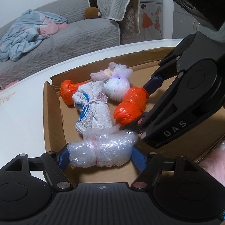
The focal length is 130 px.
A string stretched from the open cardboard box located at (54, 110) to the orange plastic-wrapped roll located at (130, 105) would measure 11.6 cm.
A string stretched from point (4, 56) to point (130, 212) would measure 122.0 cm.
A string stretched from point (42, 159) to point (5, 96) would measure 33.6 cm.
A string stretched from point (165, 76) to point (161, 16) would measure 138.2 cm.
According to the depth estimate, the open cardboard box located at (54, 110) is 19.0 cm from the camera.
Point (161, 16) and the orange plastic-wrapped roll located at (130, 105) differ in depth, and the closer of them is the orange plastic-wrapped roll located at (130, 105).
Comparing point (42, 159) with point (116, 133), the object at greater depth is point (116, 133).
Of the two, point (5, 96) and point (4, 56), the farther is point (4, 56).
